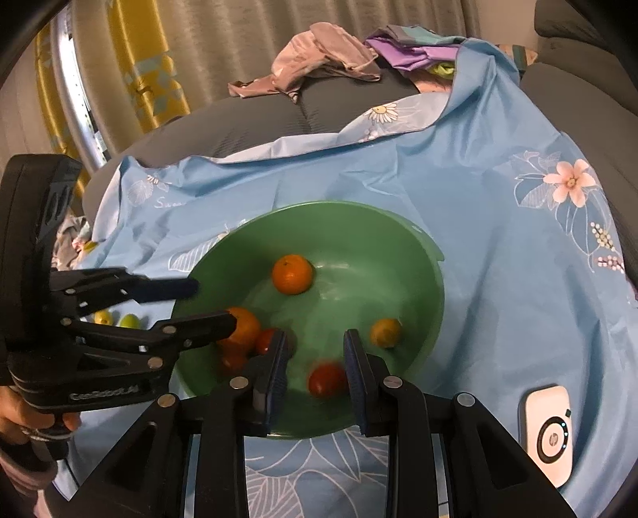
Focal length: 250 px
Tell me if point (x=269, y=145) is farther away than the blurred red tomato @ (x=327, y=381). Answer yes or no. yes
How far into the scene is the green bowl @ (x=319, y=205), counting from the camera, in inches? Somewhere near 9.1 in.
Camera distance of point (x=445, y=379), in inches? 6.5 in from the camera.
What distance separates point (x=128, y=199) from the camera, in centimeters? Roughly 47.6 cm.
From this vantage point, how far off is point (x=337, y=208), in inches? 8.9 in, roughly.
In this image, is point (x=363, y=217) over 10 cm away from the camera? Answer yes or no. yes
